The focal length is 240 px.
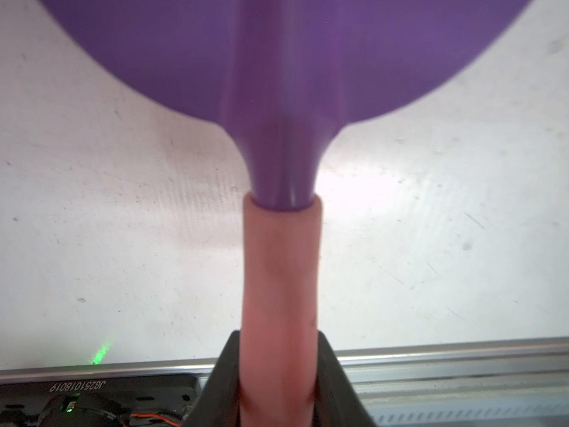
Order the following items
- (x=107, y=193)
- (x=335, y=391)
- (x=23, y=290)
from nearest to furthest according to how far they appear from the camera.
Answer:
1. (x=335, y=391)
2. (x=107, y=193)
3. (x=23, y=290)

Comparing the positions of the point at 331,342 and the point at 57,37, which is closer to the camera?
the point at 57,37

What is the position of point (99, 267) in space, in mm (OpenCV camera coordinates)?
(-115, 31, 144)

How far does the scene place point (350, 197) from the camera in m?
0.135

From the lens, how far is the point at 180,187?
0.403ft

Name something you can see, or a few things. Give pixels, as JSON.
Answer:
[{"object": "purple shovel", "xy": [279, 74]}]

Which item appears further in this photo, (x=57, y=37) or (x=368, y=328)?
(x=368, y=328)

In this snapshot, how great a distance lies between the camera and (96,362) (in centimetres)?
19.1

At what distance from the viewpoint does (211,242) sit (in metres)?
0.142

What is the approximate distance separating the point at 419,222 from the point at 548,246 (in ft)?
0.312

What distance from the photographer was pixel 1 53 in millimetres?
89

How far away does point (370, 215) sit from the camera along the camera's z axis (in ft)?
0.464

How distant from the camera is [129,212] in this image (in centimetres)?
12.8

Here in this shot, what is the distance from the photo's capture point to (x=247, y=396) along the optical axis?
71 millimetres

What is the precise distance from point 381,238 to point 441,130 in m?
0.063

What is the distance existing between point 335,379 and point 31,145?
158 millimetres

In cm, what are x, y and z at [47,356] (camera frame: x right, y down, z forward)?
(-18.9, 10.6, 18.3)

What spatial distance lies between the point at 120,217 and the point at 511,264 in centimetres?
25.2
